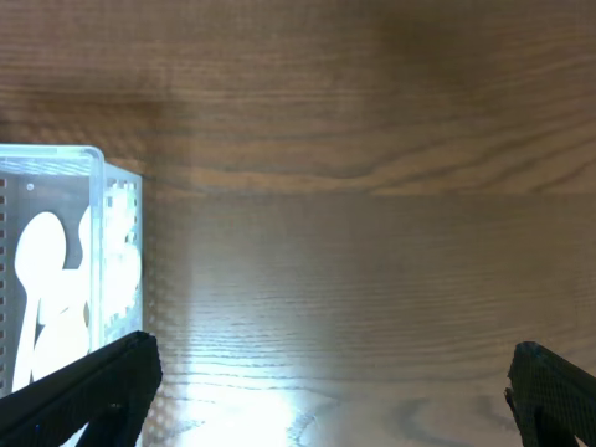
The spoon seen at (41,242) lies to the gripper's left.
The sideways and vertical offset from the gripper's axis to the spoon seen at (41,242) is 23.8cm to the left and 8.0cm down.
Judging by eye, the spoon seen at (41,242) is 32.6cm from the camera.
